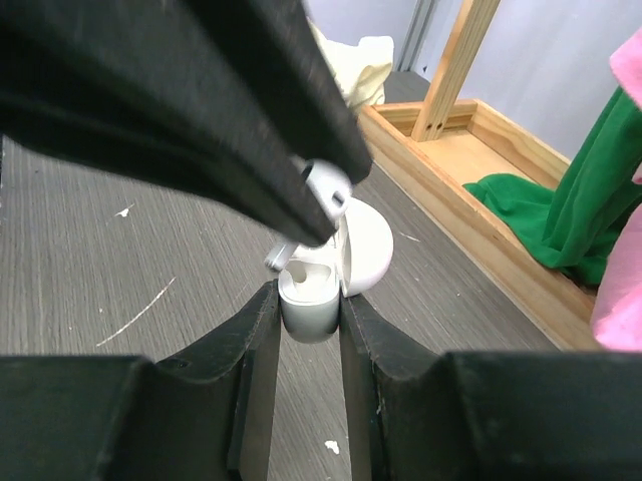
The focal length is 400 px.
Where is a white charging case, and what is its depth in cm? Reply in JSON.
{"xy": [353, 261], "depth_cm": 12.2}
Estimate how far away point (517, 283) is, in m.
0.380
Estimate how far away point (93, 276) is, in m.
0.318
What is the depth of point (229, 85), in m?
0.063
